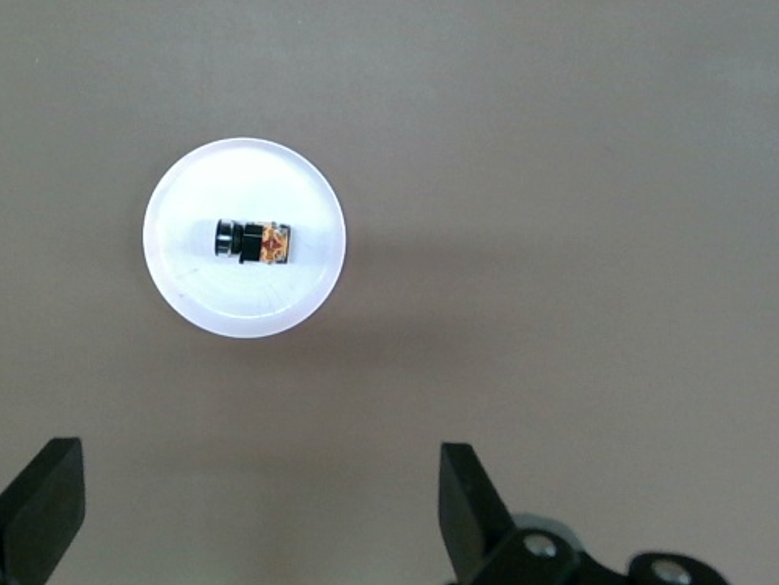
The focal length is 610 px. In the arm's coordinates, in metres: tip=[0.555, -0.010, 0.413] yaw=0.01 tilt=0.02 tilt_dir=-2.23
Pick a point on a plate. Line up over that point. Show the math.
Plate: at (245, 180)
Where the gripper would land: (297, 241)
Gap right in the picture ≈ -0.046 m
Gap up in the picture ≈ 0.057 m
Picture right, in the arm's axes = (cos(yaw), sin(yaw)) = (cos(0.01), sin(0.01)) = (1.000, 0.010)
Picture up, in the arm's axes = (-sin(yaw), cos(yaw)) = (-0.010, 1.000)
Move = gap right * picture right + gap up * picture up = -0.046 * (1.000, 0.010) + 0.057 * (-0.010, 1.000) = (-0.047, 0.057) m
Goal = tip + move = (0.555, -0.010) + (-0.047, 0.057) = (0.508, 0.047) m
Distance to move = sqrt((-0.047)^2 + 0.057^2) = 0.074 m
Lined up already (within 0.02 m)? 0.074 >= 0.02, so no
